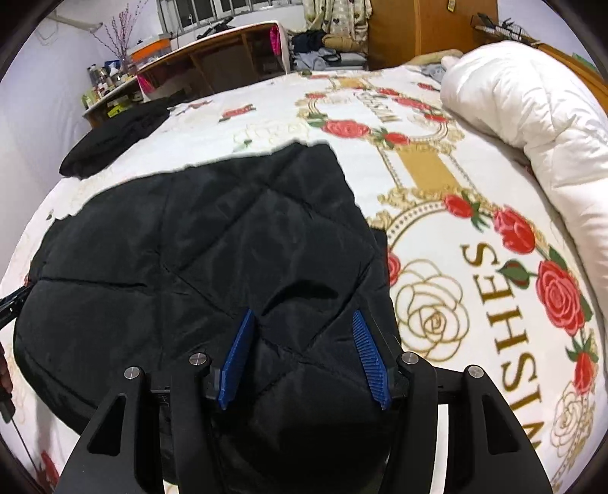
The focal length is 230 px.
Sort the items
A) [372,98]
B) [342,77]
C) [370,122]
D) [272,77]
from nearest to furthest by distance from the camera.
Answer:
[370,122] < [372,98] < [342,77] < [272,77]

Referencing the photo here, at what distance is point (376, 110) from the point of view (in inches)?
18.52

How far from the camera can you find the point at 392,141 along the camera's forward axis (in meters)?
0.369

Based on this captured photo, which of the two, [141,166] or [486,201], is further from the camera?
[141,166]

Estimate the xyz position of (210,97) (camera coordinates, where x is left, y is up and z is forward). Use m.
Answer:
(0.409, 0.704, 0.805)

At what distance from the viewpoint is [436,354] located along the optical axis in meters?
0.165

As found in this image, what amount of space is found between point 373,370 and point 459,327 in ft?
0.514

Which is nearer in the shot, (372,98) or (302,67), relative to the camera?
(372,98)

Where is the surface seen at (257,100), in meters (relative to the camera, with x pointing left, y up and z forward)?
(0.143, 0.493, 0.619)

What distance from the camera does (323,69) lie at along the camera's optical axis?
1.061 metres

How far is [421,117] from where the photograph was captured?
440 mm

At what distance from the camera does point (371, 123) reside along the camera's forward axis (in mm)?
419

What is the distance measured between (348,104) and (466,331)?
1.880 ft

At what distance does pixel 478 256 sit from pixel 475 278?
0.033 metres

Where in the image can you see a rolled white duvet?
(532, 110)

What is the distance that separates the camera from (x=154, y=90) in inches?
33.93

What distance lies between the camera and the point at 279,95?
62.9cm

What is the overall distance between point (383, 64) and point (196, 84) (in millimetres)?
1266
